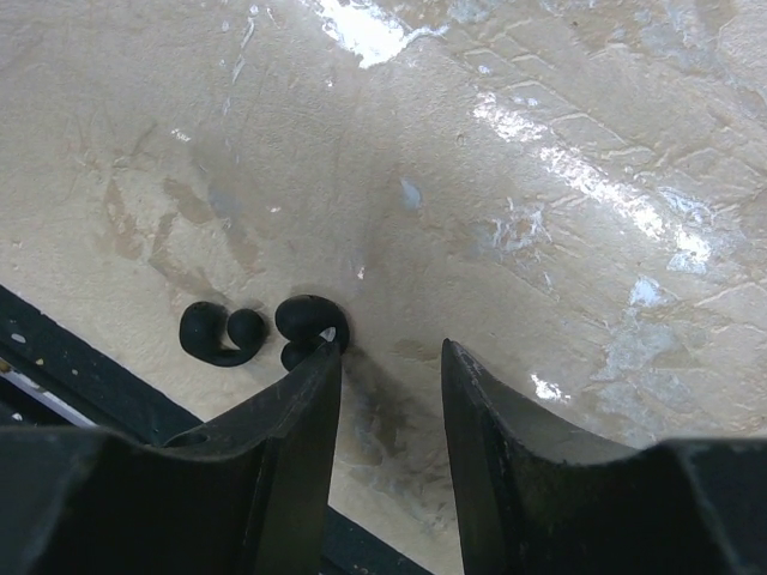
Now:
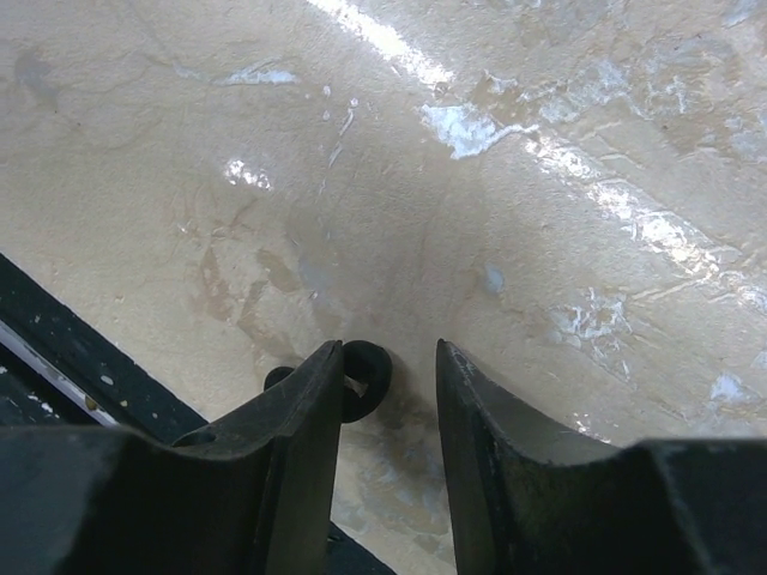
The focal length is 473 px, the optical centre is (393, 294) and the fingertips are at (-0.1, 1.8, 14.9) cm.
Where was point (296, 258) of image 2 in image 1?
[206, 185]
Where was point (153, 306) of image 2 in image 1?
[56, 248]
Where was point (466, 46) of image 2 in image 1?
out of view
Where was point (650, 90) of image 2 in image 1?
out of view
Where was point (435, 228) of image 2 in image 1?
[348, 144]
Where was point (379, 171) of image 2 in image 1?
[286, 86]
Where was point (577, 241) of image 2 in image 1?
[493, 149]
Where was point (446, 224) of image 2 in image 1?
[359, 139]
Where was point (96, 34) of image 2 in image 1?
out of view
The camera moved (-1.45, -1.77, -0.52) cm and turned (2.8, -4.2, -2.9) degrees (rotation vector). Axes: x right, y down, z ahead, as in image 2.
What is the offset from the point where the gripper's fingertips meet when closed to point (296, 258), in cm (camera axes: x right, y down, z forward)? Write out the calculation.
Same point in image 1: (206, 185)
Lens distortion: small
With the camera's turn undone = (206, 185) rotated by (-2.8, 4.2, 2.9) degrees = (252, 203)
Shift in y = 203 - 258 = -55 px
Pixels from centre = 203 - 294 = -91 px
Depth = (focal length × move down - pixels from centre × move ahead) / shift = (473 × (-1.77) - (-91) × (-0.52)) / (-55) = (-837.21 - 47.32) / (-55) = -884.53 / (-55) = 16.1 cm
Right of the camera = (x - centre x) × depth / focal length = (296 - 393) × 16.1 / 473 = -3.3 cm
Down from the camera = (y - centre y) × depth / focal length = (258 - 294) × 16.1 / 473 = -1.2 cm
Offset = (right, down, depth) - fingertips = (-3.3, -1.2, 16.1) - (-0.1, 1.8, 14.9) = (-3.2, -3.0, 1.2) cm
Would closing now pinch that exact spot? no
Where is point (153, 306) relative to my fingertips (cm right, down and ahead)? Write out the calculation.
Same point in image 1: (56, 248)
Lens distortion: small
With the camera's turn undone = (56, 248) rotated by (-2.8, 4.2, 2.9) degrees = (109, 258)
Shift in y = 258 - 306 = -48 px
Pixels from centre = 258 - 294 = -36 px
Depth = (focal length × move down - pixels from centre × move ahead) / shift = (473 × (-1.77) - (-36) × (-0.52)) / (-48) = (-837.21 - 18.72) / (-48) = -855.93 / (-48) = 17.8 cm
Right of the camera = (x - centre x) × depth / focal length = (153 - 393) × 17.8 / 473 = -9.0 cm
Down from the camera = (y - centre y) × depth / focal length = (306 - 294) × 17.8 / 473 = 0.5 cm
Offset = (right, down, depth) - fingertips = (-9.0, 0.5, 17.8) - (-0.1, 1.8, 14.9) = (-8.9, -1.3, 2.9) cm
Would closing now pinch that exact spot? no
